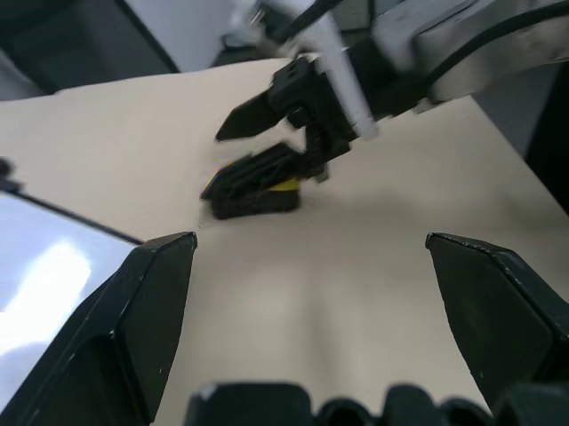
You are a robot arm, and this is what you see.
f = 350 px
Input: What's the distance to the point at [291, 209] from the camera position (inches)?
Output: 11.9 inches, roughly.
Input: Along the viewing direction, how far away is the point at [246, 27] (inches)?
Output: 7.8 inches or so.
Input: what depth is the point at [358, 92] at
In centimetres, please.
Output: Depth: 22.4 centimetres.
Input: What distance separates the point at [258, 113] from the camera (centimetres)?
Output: Its depth is about 25.5 centimetres.
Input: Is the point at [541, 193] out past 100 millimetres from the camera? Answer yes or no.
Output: Yes.
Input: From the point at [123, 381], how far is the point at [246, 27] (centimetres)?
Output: Straight line: 19.5 centimetres.
